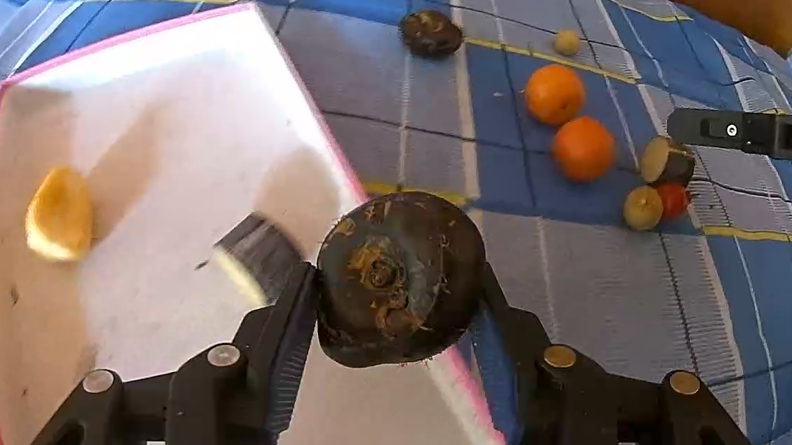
> The pink-rimmed white tray or the dark brown round fruit at (401, 264): which one is farther away from the camera?
My answer is the pink-rimmed white tray.
> The dark brown round fruit at (401, 264) width?
That'd be about 40 millimetres.
> What is the distance between the camera and the yellow fruit wedge?
I'd say 148 millimetres.
